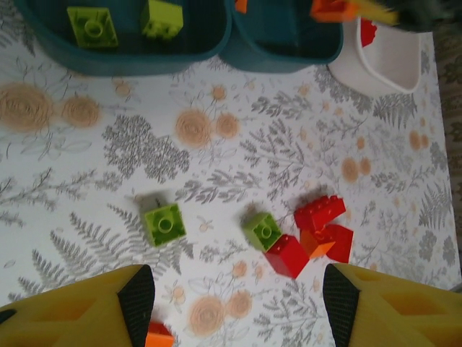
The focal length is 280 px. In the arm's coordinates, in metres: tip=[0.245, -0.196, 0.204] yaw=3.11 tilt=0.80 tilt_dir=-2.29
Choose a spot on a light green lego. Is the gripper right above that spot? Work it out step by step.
Light green lego: at (161, 16)
Going straight down, the gripper lands at: (122, 237)
Error right in the picture ≈ 0.018 m
Error up in the picture ≈ 0.198 m
Picture right, in the arm's axes = (cos(yaw), sin(yaw)) = (cos(3.11), sin(3.11)) = (-1.000, 0.032)
Picture up, in the arm's axes = (-sin(yaw), cos(yaw)) = (-0.032, -1.000)
Move = error right · picture right + error up · picture up = 0.018 · (-1.000, 0.032) + 0.198 · (-0.032, -1.000) = (-0.024, -0.197) m
Goal = tip + move = (0.245, -0.196) + (-0.024, -0.197) = (0.221, -0.393) m
Distance to move = √((-0.024)² + (-0.197)²) = 0.198 m
Lined up (within 0.02 m)? 0.198 ≥ 0.02, so no
